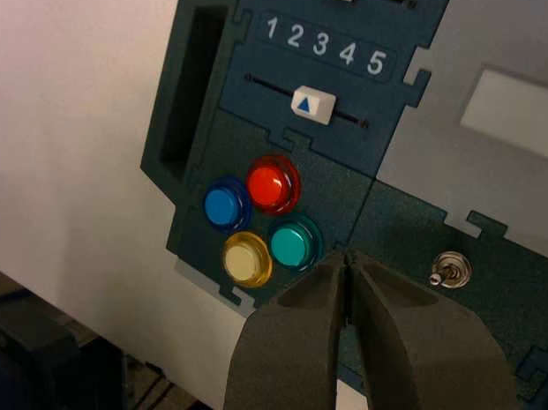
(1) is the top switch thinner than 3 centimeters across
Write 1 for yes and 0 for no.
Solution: 1
